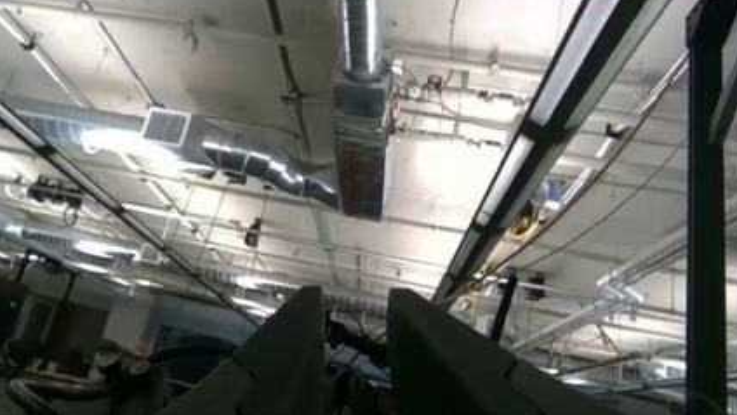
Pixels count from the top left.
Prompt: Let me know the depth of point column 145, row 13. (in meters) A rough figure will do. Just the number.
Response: 2.7

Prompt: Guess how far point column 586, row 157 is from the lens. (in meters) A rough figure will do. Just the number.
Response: 3.1

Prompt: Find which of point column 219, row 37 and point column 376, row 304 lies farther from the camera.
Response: point column 376, row 304

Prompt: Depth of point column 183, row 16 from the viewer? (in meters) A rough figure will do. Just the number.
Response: 2.7

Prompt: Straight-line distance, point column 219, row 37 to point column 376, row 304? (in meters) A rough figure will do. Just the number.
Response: 3.0

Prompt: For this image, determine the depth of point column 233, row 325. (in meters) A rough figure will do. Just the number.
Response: 4.9

